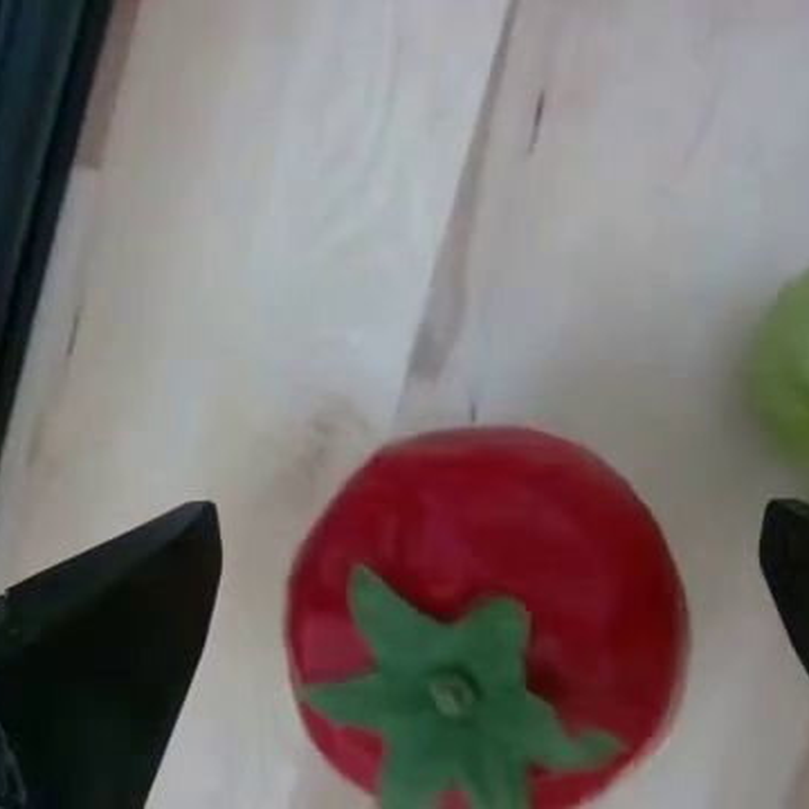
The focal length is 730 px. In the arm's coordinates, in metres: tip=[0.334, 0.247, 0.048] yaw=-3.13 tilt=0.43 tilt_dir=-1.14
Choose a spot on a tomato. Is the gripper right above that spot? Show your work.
Tomato: pixel (482, 612)
Spot straight below the gripper: (492, 538)
Gap right in the image ≈ -0.001 m
Gap up in the image ≈ -0.009 m
Image right, in the arm's axes = (cos(yaw), sin(yaw)) = (cos(-3.13), sin(-3.13)) = (-1.000, -0.012)
Image up, in the arm's axes = (-sin(yaw), cos(yaw)) = (0.012, -1.000)
Move = gap right · image right + gap up · image up = -0.001 · (-1.000, -0.012) + (-0.009) · (0.012, -1.000) = (0.001, 0.009) m
New position = tip + move = (0.334, 0.247) + (0.001, 0.009) = (0.335, 0.256) m
Distance to move = √(0.001² + 0.009²) = 0.009 m
Lined up (within 0.02 m)? 0.009 < 0.02, so yes
